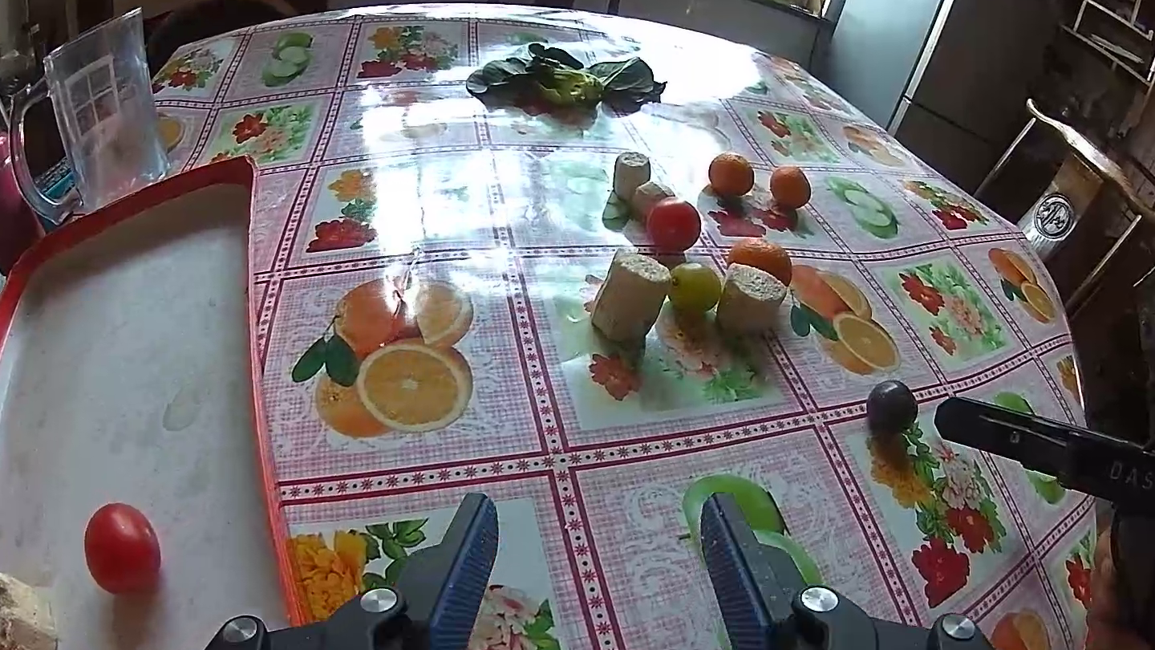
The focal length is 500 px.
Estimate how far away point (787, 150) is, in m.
0.422
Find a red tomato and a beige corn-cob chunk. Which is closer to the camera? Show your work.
Red tomato: at (673, 221), depth ≈ 26.2 cm
Beige corn-cob chunk: at (638, 282), depth ≈ 20.4 cm
Comparison: 20.4 < 26.2
Answer: beige corn-cob chunk
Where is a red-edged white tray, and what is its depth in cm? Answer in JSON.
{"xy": [179, 434], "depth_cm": 14.8}
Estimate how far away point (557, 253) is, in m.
0.259
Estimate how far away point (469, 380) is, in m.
0.196
